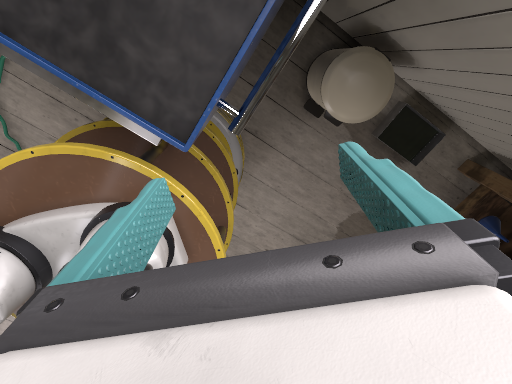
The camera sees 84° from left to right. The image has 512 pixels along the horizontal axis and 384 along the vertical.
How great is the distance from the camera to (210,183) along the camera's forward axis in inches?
31.51

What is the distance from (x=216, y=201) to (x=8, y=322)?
7.142ft

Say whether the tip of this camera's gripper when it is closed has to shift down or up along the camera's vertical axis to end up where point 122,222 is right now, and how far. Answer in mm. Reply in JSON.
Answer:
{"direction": "down", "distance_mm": 23}

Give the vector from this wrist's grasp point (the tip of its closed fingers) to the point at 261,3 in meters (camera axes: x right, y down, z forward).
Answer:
(0.009, -0.237, 0.189)

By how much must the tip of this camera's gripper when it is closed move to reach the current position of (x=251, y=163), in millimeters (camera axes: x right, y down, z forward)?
(-21, -139, 1301)

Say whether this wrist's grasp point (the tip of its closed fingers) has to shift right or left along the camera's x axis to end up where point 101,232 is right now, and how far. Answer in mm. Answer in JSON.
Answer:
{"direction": "left", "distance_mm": 68}

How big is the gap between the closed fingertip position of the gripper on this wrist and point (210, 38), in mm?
294

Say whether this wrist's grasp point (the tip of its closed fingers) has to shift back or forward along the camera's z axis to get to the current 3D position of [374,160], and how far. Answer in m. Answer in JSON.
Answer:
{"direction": "back", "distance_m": 0.045}

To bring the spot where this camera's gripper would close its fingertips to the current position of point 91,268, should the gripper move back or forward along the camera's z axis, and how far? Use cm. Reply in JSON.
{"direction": "back", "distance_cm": 7.9}

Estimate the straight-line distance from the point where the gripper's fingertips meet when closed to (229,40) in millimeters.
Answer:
289

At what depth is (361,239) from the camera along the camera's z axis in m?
0.073

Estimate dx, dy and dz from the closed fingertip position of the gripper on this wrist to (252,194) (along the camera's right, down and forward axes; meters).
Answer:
(-0.017, 0.023, 1.378)

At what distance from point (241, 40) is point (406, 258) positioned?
1.316 feet

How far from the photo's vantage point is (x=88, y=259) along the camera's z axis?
0.362 ft

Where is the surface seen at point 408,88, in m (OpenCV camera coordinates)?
(0.705, -0.479, 1.326)

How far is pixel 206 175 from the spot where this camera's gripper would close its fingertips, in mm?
620

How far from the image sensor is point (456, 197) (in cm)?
156.9

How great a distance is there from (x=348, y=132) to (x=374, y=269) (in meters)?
1.453

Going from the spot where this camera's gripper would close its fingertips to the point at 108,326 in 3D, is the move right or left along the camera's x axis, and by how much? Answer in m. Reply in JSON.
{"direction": "left", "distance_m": 0.031}

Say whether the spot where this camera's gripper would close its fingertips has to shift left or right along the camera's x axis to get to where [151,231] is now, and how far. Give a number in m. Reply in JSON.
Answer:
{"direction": "left", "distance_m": 0.054}
